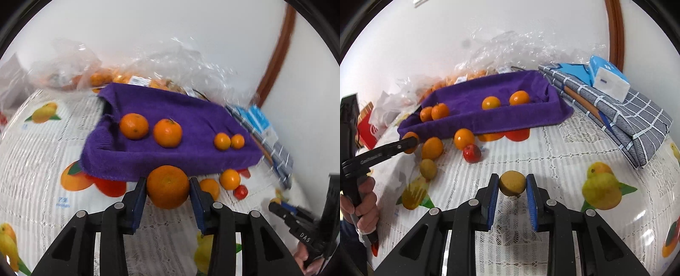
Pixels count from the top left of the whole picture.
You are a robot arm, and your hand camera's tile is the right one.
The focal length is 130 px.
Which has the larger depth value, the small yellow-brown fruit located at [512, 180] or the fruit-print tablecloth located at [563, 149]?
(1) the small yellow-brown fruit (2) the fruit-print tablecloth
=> (2)
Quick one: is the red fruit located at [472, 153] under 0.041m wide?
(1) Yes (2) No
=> (1)
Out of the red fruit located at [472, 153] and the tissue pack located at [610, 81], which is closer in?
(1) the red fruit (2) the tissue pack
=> (1)
